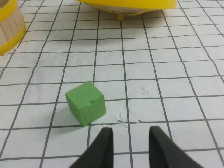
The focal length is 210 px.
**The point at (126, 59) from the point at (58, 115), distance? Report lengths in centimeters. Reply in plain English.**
Estimated: 15.0 centimetres.

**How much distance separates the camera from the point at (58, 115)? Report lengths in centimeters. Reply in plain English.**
The depth is 27.7 centimetres.

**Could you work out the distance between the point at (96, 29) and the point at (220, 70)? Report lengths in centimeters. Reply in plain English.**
That's roughly 24.6 centimetres.

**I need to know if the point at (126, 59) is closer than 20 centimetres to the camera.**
No.

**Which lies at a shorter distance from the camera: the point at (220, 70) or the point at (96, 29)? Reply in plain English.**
The point at (220, 70), by the look of it.

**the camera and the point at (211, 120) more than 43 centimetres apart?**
No.

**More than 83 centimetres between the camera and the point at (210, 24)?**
No.

